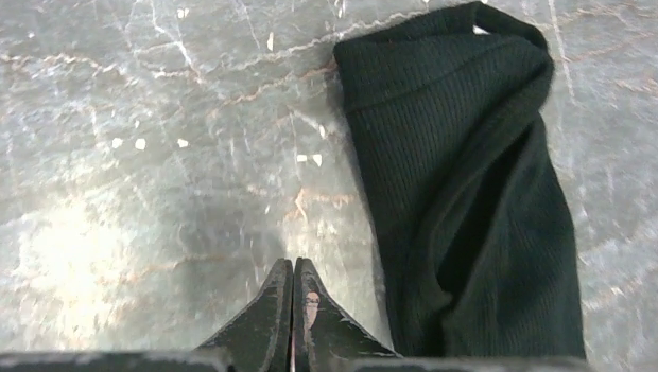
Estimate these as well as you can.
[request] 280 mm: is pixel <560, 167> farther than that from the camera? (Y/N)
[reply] N
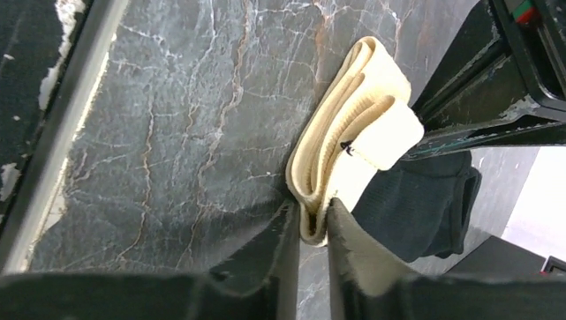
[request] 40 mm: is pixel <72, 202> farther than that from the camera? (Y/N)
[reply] Y
